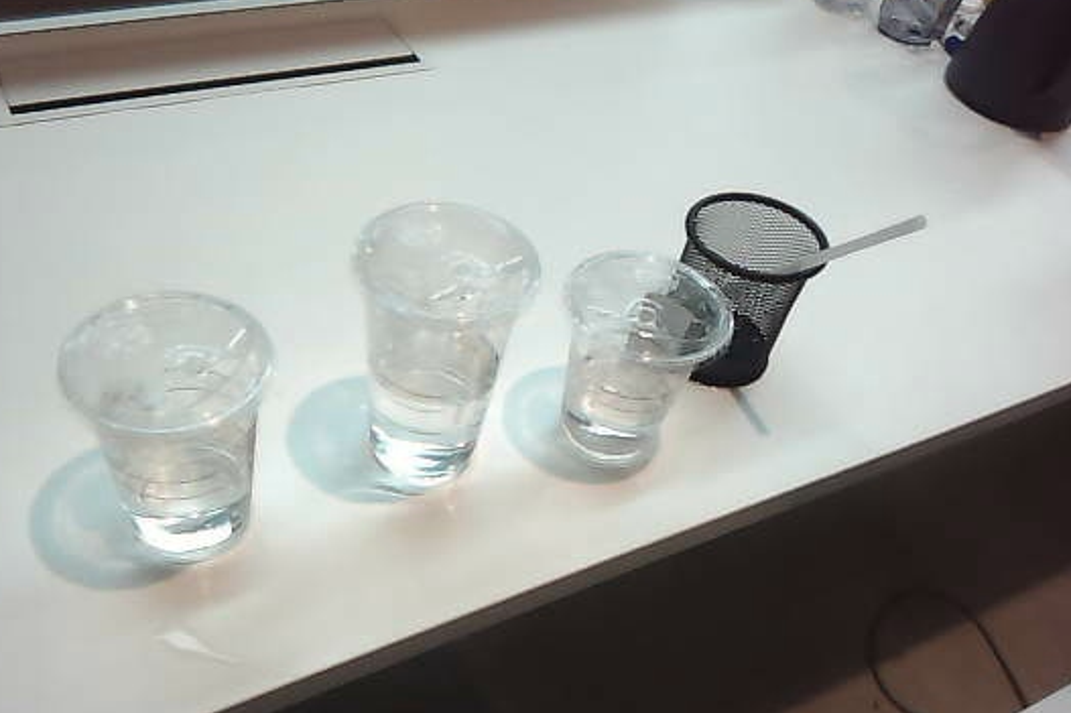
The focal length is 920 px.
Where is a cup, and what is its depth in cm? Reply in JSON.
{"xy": [165, 372], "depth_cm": 42.8}
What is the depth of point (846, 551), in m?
1.461
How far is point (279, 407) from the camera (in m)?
0.584
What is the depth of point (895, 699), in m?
1.292
